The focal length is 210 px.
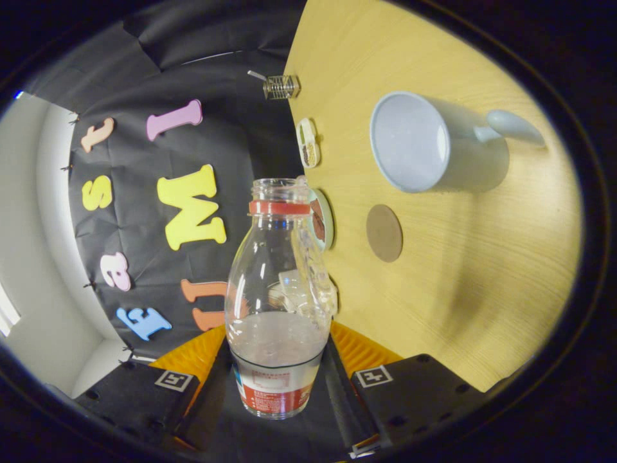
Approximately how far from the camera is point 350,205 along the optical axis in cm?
46.0

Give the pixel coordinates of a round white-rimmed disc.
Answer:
(324, 218)

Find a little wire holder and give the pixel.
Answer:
(280,87)

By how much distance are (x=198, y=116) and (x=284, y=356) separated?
3.165 feet

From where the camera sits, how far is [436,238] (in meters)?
0.206

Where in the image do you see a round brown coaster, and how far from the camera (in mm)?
[384,233], 329 mm

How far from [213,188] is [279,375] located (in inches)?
31.62

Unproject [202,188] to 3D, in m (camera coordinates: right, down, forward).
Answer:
(-0.412, -0.201, 0.744)

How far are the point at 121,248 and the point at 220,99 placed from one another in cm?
94.7

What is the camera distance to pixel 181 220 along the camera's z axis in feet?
2.499

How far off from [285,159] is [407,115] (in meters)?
0.703

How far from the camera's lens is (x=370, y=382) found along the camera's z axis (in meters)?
0.063

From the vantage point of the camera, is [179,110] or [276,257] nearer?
[276,257]

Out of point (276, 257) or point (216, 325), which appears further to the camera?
point (216, 325)

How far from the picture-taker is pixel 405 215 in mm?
262

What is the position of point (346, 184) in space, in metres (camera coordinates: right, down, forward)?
(0.088, -0.119, 0.459)

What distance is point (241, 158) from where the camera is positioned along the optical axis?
28.96 inches

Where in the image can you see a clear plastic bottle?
[277,283]

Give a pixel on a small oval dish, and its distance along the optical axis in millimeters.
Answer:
(308, 143), 589 millimeters

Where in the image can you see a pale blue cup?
(421,141)

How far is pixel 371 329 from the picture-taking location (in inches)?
16.58

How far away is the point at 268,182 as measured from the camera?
0.321 ft

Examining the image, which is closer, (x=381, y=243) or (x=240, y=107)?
(x=381, y=243)
